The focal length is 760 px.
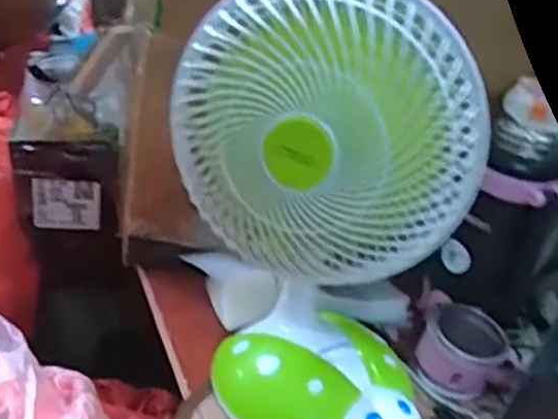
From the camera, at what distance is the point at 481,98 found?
49.5 centimetres

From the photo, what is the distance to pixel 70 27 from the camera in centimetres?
135.9

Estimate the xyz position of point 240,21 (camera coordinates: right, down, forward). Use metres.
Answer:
(-0.026, -0.124, 0.515)

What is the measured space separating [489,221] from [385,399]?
7.08 inches

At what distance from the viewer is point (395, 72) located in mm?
463

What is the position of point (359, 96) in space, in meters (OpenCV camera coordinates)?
(0.048, -0.068, 0.472)

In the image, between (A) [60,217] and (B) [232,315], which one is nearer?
(B) [232,315]

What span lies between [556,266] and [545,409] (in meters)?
0.18

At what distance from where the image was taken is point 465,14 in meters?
0.64

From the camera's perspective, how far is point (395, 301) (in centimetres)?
72.7

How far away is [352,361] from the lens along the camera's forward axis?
60.8 cm

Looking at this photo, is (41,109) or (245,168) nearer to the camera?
(245,168)

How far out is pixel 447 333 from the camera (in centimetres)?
69.7

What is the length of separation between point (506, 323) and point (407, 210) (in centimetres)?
27.4

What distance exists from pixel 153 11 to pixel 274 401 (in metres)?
0.36

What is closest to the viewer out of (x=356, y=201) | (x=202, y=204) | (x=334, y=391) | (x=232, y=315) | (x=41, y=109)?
(x=356, y=201)

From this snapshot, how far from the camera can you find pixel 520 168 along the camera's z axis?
659mm

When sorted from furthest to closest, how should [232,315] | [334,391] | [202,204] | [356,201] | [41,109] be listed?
[41,109] → [232,315] → [334,391] → [202,204] → [356,201]

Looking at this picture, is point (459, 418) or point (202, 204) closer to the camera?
point (202, 204)

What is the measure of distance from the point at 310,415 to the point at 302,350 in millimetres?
54

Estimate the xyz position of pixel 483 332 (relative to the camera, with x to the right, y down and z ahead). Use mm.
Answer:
(185, 112, 701)

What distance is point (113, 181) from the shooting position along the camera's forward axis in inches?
31.81

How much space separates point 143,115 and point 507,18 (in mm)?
328
